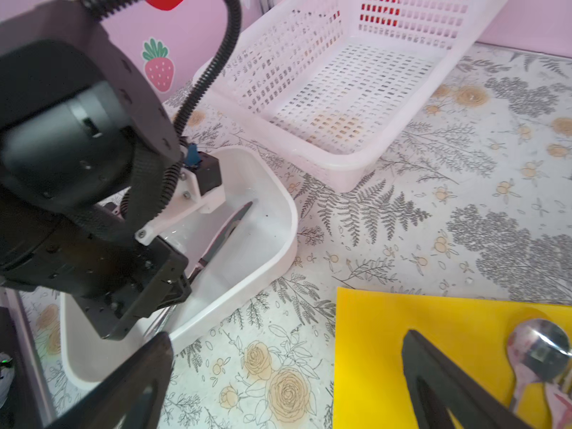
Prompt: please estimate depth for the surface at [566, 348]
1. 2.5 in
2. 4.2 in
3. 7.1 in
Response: 3. 7.1 in

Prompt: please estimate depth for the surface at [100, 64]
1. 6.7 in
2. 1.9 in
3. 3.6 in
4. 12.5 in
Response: 3. 3.6 in

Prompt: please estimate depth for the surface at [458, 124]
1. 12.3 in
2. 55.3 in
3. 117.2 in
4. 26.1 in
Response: 1. 12.3 in

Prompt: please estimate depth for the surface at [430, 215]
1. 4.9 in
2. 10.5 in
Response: 2. 10.5 in

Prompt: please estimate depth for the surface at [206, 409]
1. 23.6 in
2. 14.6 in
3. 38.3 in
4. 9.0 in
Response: 4. 9.0 in

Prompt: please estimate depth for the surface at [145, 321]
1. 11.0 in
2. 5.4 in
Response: 1. 11.0 in

